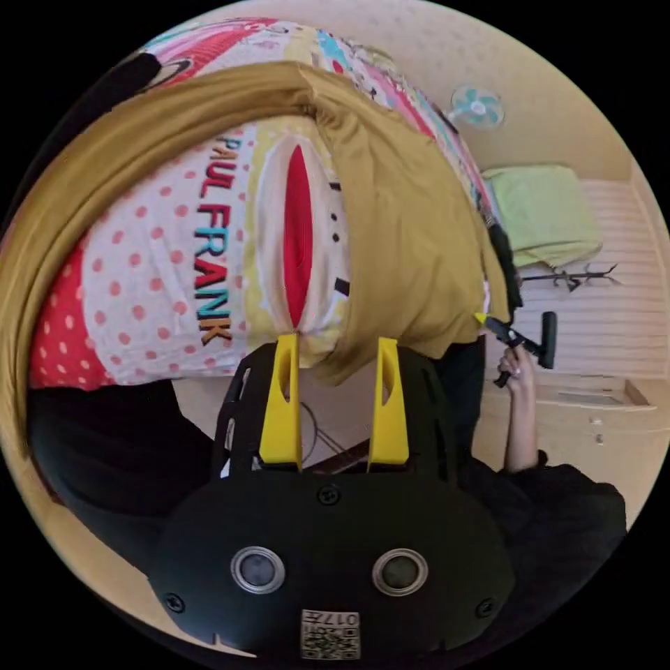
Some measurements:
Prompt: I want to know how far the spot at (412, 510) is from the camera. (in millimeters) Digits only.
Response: 41

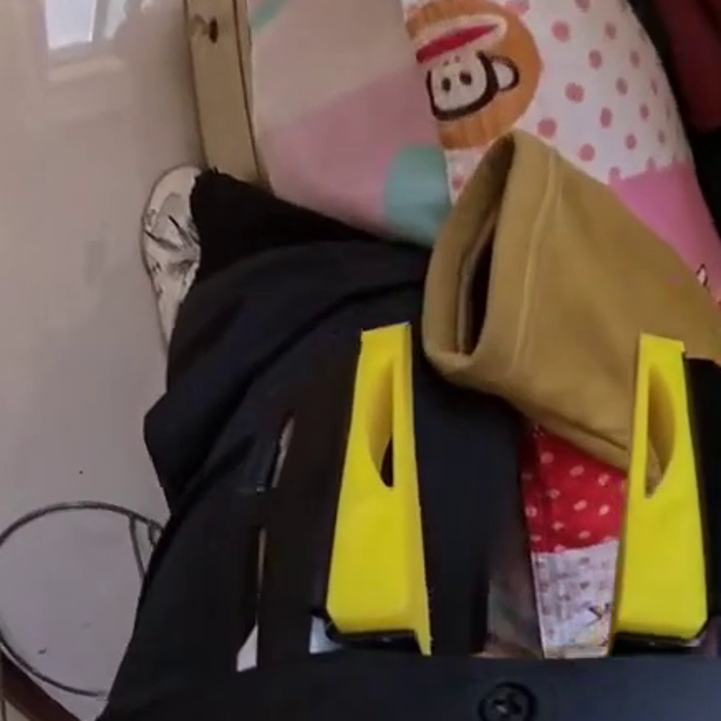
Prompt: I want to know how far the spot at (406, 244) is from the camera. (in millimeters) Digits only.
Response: 316

